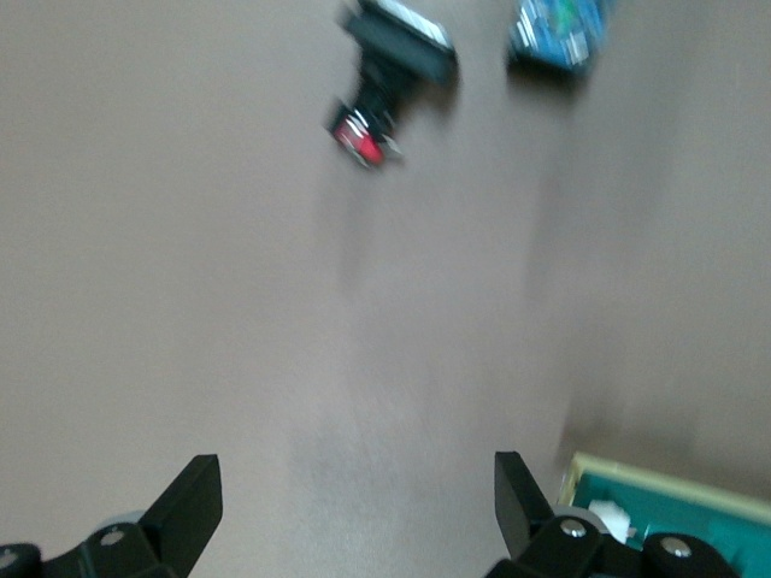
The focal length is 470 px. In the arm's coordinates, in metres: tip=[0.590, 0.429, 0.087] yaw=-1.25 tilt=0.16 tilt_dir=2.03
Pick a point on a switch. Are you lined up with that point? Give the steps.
Switch: pixel (383, 75)
Where the gripper would land: (392, 380)
Error right in the picture ≈ 0.001 m
Error up in the picture ≈ 0.148 m
Picture right, in the arm's axes = (cos(yaw), sin(yaw)) = (cos(-1.25), sin(-1.25)) = (0.315, -0.949)
Picture up, in the arm's axes = (-sin(yaw), cos(yaw)) = (0.949, 0.315)
Move = error right * picture right + error up * picture up = 0.001 * (0.315, -0.949) + 0.148 * (0.949, 0.315) = (0.141, 0.046) m
Goal = tip + move = (0.590, 0.429) + (0.141, 0.046) = (0.731, 0.475) m
Length of the move = sqrt(0.141^2 + 0.046^2) = 0.148 m
Lined up (within 0.02 m)? 0.148 >= 0.02, so no
